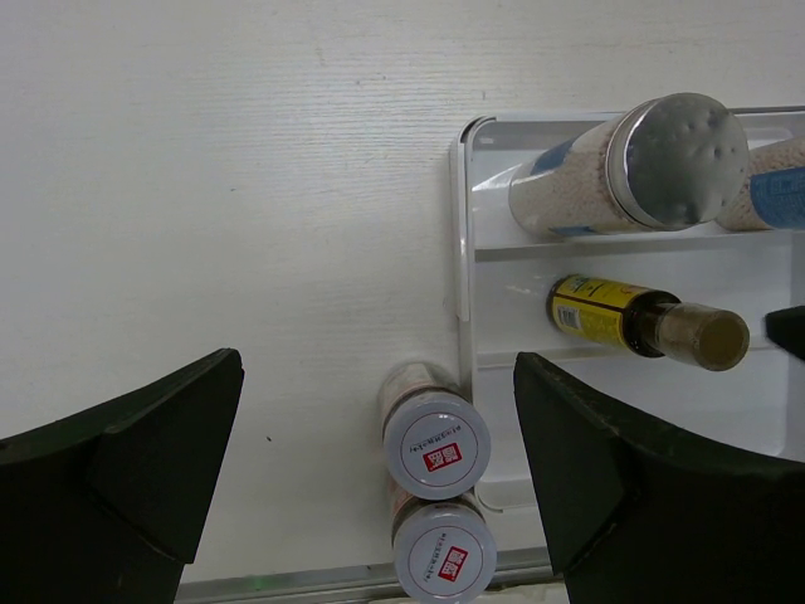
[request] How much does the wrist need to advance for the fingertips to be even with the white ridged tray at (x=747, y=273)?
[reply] About 178 mm along the axis.
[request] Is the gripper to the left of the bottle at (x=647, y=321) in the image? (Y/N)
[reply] Y
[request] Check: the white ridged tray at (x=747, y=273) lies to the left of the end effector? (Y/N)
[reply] N
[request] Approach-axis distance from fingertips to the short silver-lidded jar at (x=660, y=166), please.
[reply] Around 96 mm to go.
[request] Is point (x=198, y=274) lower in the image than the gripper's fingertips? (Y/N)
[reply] N.
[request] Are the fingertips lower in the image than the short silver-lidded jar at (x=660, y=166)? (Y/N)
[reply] Y.
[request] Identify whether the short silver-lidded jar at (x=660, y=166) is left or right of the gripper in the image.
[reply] Right, that's it.
